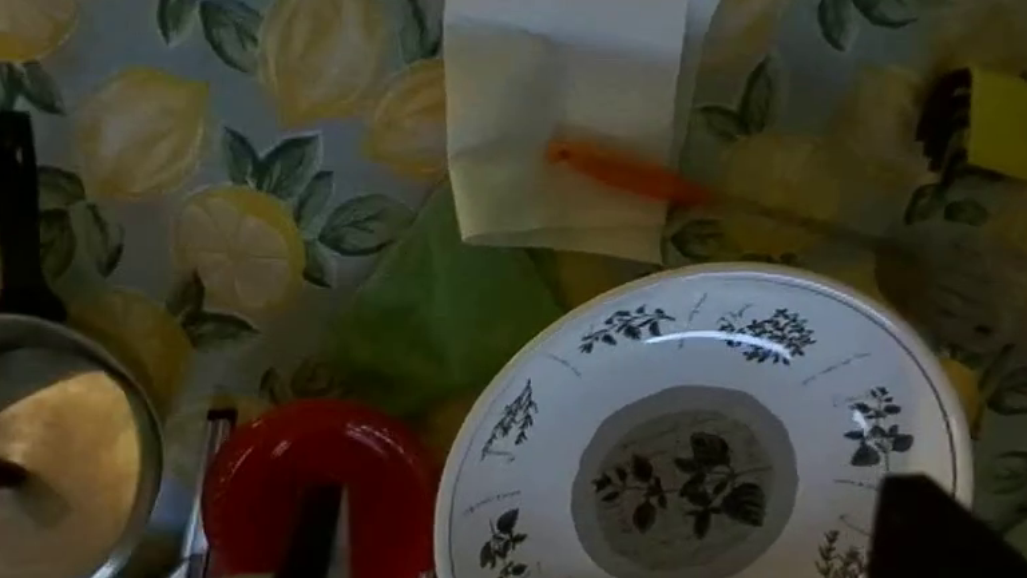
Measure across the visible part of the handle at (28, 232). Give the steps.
True size ≈ 10.7 cm
Edge pixels: (26, 116), (30, 315)
Size in the image = √((30 − 26)² + (315 − 116)²) = 199 px
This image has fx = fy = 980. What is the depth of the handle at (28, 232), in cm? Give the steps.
Depth = focal length × true size ÷ size in the image = 980 × 10.7 ÷ 199 = 52.7 cm
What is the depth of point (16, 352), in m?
0.565
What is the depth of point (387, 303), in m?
0.590
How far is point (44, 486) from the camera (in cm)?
53.5
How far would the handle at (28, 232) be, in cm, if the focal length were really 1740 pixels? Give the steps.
Depth = focal length × true size ÷ size in the image = 1740 × 10.7 ÷ 199 = 93.6 cm
